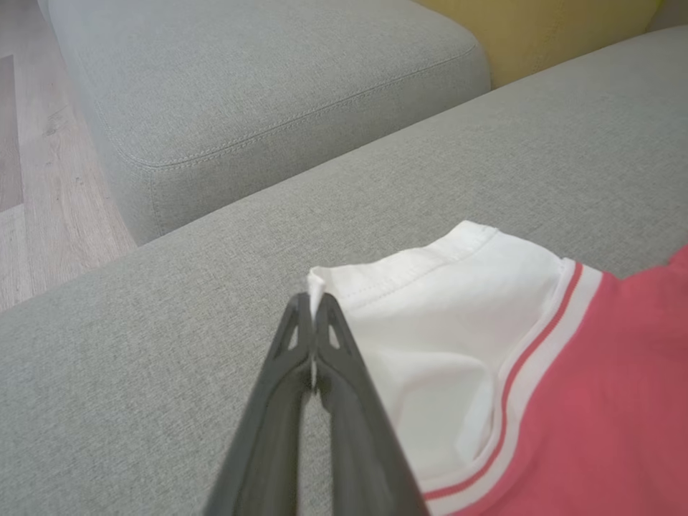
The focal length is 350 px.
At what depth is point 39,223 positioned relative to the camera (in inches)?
30.09

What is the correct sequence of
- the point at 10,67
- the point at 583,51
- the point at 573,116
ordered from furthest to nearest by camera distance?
the point at 10,67 → the point at 583,51 → the point at 573,116

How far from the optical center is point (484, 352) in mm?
156

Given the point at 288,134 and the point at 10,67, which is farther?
the point at 10,67

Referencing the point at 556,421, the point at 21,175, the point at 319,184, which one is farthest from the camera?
the point at 21,175

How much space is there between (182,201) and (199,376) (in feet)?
0.841

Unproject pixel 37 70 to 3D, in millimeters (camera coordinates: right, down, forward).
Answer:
(-1242, -769, 1299)

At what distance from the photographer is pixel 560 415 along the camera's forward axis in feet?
0.506

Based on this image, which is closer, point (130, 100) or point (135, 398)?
point (135, 398)

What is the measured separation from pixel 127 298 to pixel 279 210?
12.4 centimetres

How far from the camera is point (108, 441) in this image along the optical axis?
15.7 cm

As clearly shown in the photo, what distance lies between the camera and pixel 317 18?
1.661 ft

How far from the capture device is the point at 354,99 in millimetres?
440

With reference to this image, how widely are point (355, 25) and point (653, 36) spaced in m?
0.400

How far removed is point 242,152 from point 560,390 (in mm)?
357

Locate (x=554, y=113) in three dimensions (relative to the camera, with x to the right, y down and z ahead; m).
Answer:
(0.186, -0.128, 0.329)

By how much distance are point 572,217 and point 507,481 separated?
17.2 cm

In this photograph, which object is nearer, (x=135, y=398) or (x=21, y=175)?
(x=135, y=398)

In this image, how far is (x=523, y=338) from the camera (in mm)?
161

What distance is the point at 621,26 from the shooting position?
562 mm

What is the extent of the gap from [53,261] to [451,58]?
0.846 meters

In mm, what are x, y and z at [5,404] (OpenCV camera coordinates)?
(-192, 83, 172)

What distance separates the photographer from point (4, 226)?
2.490 ft
